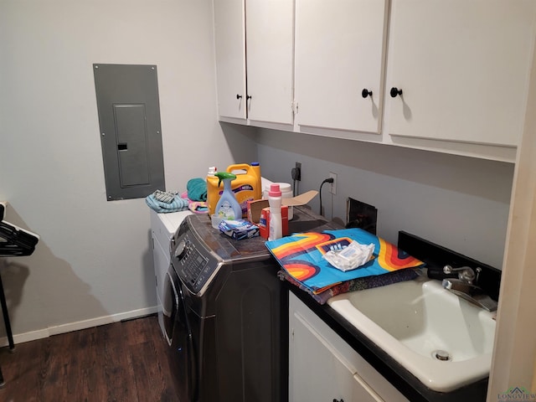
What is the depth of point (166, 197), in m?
2.30
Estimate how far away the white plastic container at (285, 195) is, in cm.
185.6
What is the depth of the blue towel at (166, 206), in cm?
223.2
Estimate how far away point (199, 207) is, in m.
2.14
